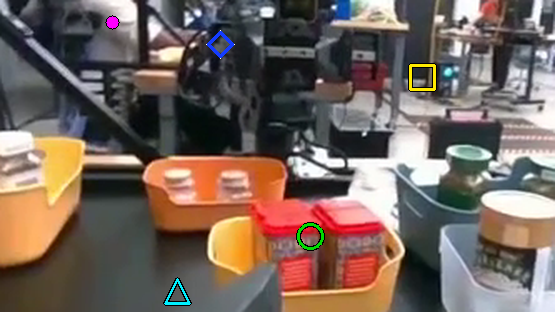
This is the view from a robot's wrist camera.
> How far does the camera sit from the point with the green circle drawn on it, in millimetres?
420 millimetres
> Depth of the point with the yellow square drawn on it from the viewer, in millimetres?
4977 millimetres
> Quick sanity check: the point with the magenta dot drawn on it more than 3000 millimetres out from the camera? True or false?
false
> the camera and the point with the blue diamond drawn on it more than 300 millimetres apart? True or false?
true
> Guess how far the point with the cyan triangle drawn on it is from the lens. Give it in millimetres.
488 millimetres
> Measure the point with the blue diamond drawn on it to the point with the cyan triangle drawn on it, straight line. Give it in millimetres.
268 millimetres
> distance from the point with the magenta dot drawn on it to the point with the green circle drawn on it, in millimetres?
2077 millimetres
